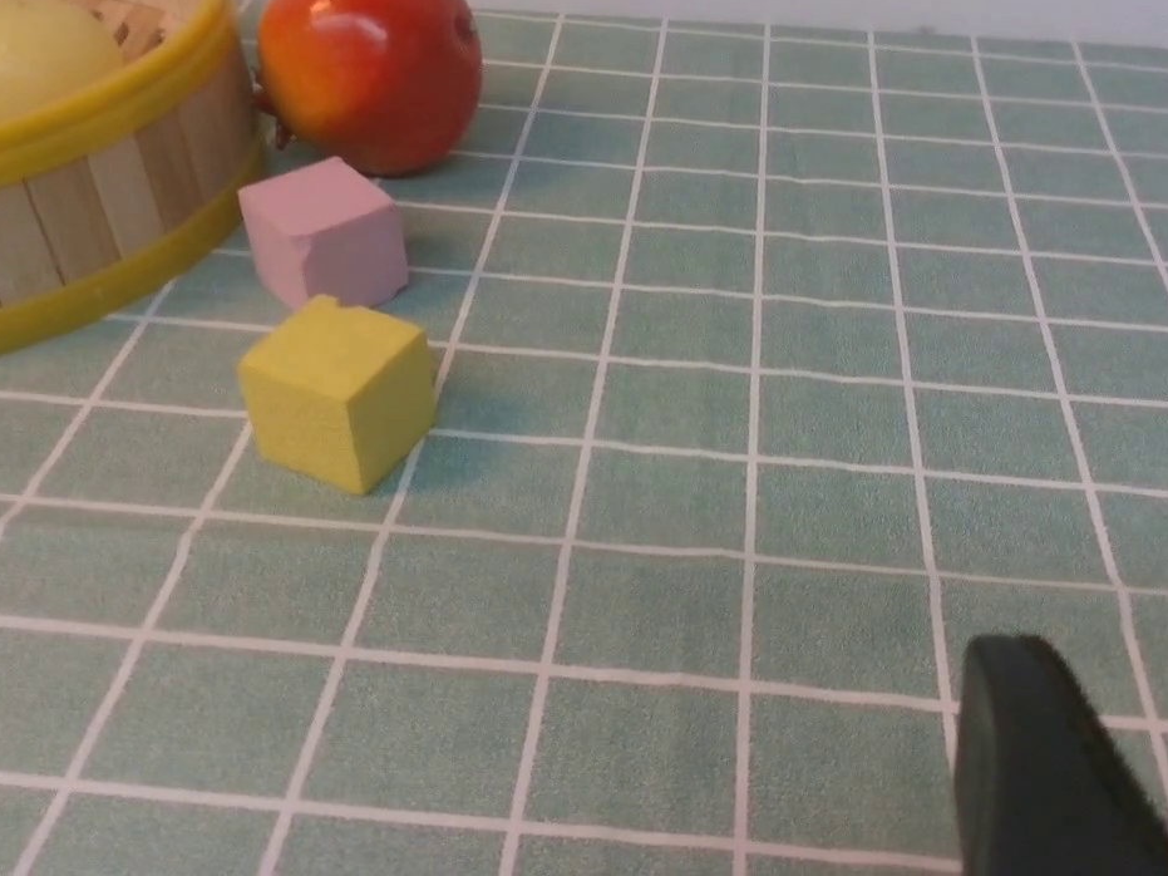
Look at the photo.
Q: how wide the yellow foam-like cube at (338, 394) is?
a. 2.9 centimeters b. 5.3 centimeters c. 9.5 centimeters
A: b
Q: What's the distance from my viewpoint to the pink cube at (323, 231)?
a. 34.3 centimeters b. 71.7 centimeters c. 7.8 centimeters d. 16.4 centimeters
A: a
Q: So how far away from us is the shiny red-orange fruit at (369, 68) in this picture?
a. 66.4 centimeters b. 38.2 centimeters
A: b
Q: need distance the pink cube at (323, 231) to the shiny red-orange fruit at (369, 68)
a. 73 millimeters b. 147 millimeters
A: a
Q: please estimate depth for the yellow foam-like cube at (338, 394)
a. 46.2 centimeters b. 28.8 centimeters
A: b
